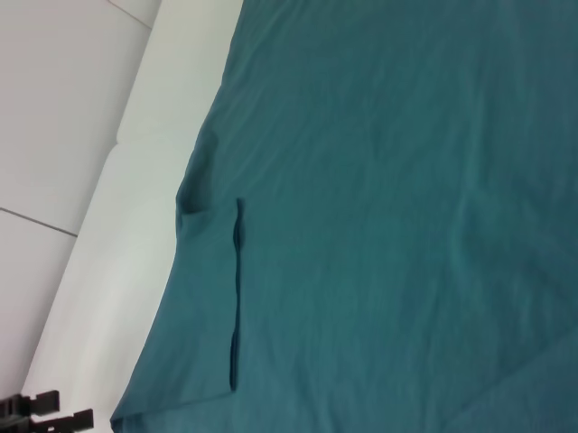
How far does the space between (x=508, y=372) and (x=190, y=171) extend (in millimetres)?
423

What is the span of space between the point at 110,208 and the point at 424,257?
56.1cm

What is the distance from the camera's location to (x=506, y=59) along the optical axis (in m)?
0.359

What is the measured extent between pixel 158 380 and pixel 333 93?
30.9 centimetres

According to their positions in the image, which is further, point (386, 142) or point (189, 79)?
point (189, 79)

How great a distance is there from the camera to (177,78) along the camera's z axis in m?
0.780

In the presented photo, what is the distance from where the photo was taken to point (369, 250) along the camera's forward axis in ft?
1.269

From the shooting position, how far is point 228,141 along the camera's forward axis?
602 millimetres

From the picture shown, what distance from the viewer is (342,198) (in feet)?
1.404

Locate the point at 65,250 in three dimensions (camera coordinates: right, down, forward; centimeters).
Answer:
(-34.9, 4.9, 84.1)

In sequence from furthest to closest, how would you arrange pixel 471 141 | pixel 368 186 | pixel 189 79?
1. pixel 189 79
2. pixel 368 186
3. pixel 471 141

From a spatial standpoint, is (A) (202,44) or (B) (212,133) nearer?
(B) (212,133)

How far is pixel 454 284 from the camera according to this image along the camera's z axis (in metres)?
0.325

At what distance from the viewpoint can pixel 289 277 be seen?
442 mm

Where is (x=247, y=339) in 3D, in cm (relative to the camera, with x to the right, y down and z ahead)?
(-3.9, 10.0, 45.1)

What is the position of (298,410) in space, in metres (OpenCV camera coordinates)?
(0.003, 0.134, 0.382)

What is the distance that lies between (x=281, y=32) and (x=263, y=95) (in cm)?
7.6

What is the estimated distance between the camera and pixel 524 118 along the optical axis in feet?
1.087

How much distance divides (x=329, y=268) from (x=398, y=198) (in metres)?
0.075

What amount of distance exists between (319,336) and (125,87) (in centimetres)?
67.1

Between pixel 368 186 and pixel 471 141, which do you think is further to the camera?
pixel 368 186

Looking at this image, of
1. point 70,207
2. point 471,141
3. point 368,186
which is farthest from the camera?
point 70,207

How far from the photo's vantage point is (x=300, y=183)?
47.6 cm
